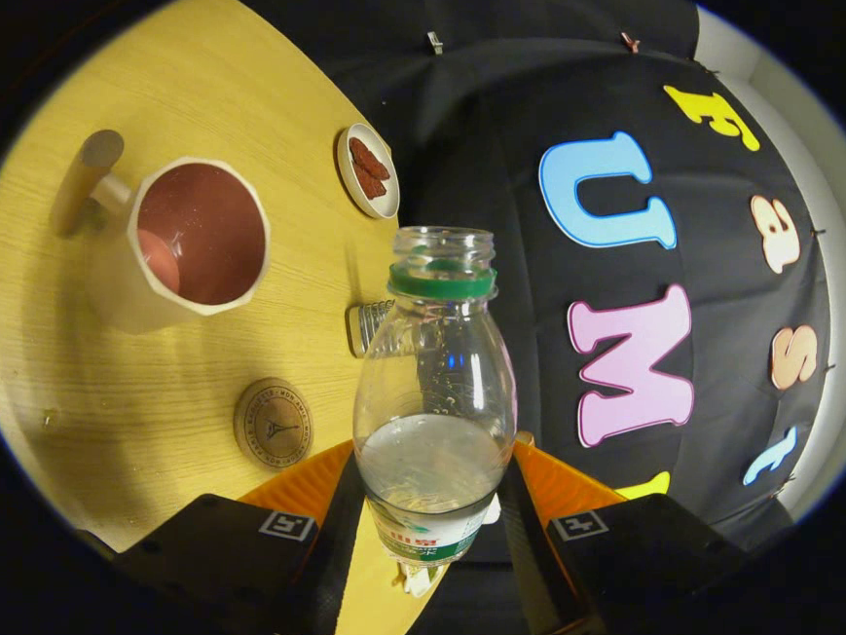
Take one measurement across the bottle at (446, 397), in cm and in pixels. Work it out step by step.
Actual size: about 5.4 cm
Edge pixels: (355, 397), (515, 397)
Size in the image = 515 - 355 = 160 px
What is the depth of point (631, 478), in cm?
56.6
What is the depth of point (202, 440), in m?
0.167
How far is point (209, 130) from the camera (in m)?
0.213
